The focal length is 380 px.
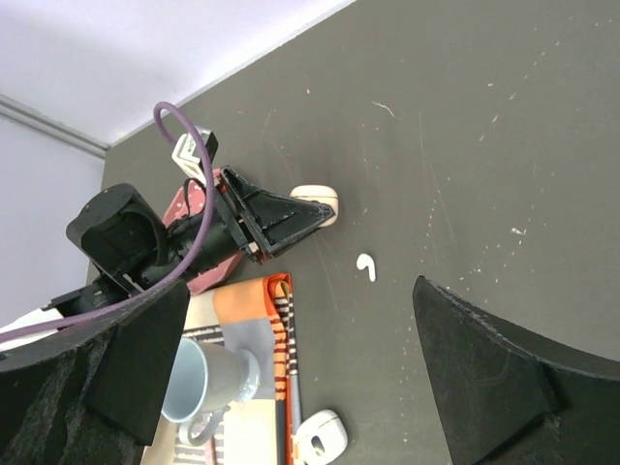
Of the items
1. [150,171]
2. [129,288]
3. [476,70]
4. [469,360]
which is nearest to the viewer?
[469,360]

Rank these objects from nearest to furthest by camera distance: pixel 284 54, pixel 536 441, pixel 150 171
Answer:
pixel 536 441
pixel 284 54
pixel 150 171

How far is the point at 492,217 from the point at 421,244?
0.072 metres

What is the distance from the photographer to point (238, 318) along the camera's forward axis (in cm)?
48.9

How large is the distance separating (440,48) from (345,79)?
0.129m

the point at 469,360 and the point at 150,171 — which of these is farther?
the point at 150,171

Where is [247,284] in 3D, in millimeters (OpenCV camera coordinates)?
(-79, 62, 482)

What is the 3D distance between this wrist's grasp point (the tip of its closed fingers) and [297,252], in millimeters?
336

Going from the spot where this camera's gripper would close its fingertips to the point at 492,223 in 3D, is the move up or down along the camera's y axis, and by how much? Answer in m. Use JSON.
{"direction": "up", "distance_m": 0.032}

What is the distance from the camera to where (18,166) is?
760 millimetres

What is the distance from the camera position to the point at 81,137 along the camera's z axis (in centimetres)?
86.6

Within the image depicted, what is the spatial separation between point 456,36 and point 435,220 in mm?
226

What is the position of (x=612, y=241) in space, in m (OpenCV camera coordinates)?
(0.247, 0.005, 0.306)

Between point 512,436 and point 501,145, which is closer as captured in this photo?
point 512,436

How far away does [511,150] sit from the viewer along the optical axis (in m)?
0.370

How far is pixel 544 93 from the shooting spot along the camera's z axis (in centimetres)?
36.7

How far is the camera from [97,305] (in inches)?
13.77

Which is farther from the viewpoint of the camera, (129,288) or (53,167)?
(53,167)

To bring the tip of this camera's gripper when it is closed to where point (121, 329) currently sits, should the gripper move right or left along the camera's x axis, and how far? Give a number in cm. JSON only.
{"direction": "left", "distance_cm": 4.4}

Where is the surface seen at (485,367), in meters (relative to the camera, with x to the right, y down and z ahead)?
(0.043, 0.032, 0.092)

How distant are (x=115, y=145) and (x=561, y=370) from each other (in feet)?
3.167

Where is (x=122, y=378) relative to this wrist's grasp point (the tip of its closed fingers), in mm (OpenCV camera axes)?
(-44, 17, -52)

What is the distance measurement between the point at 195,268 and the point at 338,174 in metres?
0.211

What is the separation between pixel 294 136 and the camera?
1.786ft

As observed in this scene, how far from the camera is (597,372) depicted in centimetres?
6.6

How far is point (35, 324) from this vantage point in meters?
0.327

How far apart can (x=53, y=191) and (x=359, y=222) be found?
71.1 cm
